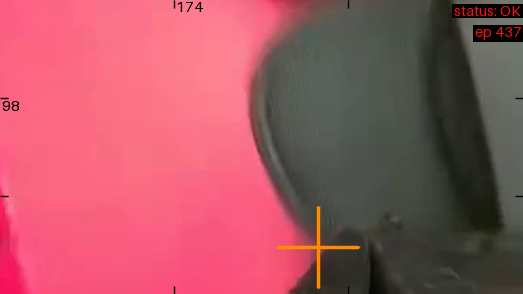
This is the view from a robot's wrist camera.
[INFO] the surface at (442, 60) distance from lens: 16.1 cm
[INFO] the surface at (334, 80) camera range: 17.0 cm
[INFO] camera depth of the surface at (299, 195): 17.2 cm
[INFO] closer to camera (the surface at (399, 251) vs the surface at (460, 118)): the surface at (399, 251)
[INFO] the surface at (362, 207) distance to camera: 16.8 cm
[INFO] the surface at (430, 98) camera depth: 16.3 cm
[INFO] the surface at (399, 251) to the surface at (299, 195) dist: 8.6 cm
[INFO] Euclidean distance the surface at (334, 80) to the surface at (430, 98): 3.1 cm
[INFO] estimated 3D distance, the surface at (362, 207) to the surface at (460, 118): 4.1 cm
